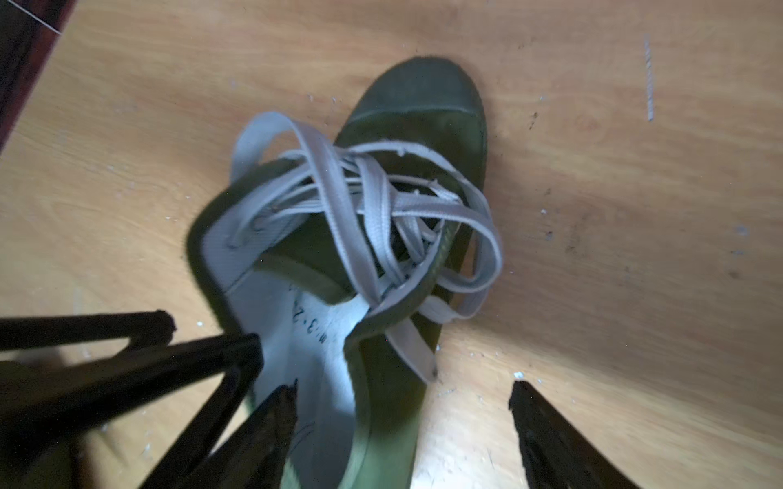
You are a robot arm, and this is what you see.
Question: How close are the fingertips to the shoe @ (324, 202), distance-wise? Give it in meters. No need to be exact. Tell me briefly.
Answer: Measured from the fingertips, the shoe @ (324, 202) is 0.07 m away.

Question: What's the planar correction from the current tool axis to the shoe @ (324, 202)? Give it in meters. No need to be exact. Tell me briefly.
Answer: You'd move 0.02 m left and 0.06 m up.

